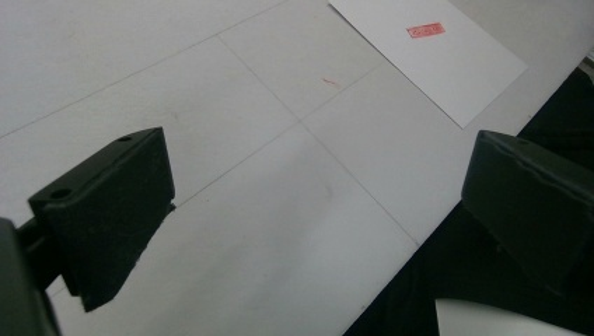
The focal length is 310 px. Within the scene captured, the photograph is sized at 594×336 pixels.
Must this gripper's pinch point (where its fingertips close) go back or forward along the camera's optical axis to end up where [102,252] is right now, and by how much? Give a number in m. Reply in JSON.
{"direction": "back", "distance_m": 0.044}

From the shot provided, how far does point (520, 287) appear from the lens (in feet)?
0.64

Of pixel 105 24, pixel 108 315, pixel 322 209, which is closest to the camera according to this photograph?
pixel 108 315

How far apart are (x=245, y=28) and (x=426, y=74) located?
143 mm

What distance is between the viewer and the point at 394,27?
252mm

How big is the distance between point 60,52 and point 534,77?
1.178 ft

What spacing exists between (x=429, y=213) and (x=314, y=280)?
0.278 ft

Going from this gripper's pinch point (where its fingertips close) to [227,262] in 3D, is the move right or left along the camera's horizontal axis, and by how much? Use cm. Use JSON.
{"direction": "left", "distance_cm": 4.1}

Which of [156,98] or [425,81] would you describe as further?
[425,81]

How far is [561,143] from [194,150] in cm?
28.0

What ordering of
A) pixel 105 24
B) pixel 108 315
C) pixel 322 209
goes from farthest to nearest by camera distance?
1. pixel 105 24
2. pixel 322 209
3. pixel 108 315

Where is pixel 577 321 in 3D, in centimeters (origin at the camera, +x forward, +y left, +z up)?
(18.8, -17.3, -9.5)

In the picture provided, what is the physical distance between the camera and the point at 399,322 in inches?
6.51

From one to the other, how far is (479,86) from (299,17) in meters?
0.15

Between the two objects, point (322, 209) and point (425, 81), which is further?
point (425, 81)

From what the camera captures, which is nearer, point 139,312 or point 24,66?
point 139,312

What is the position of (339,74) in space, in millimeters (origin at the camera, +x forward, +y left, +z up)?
(223, -31, 69)

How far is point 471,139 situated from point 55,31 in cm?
29.5

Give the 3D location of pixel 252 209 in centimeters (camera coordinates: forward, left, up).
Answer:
(17.3, 2.5, -2.3)

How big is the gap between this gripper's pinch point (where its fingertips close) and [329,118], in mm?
105

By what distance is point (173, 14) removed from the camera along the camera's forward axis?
0.22 m

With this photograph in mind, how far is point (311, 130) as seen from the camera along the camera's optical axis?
201 mm

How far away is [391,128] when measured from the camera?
21.2 centimetres

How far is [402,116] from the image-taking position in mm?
217

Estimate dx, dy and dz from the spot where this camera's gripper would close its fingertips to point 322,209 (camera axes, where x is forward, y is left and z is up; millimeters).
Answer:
(72, -10, -29)

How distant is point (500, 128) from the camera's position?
9.00 inches

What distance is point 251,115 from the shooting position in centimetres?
19.8
